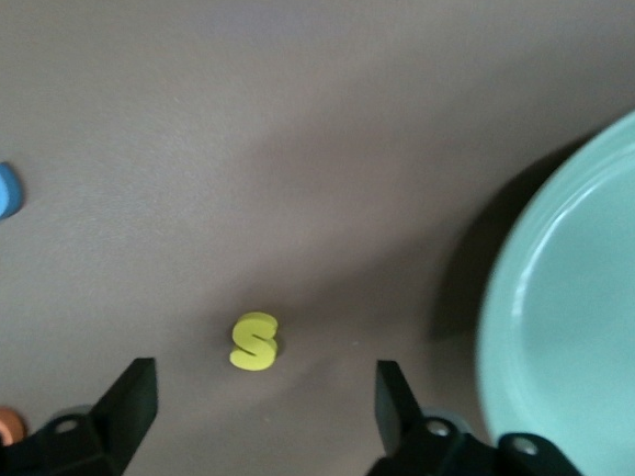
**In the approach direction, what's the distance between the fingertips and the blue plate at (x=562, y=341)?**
roughly 0.7 inches

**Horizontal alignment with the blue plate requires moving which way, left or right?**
right

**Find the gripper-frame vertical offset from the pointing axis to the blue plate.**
0.2 inches up

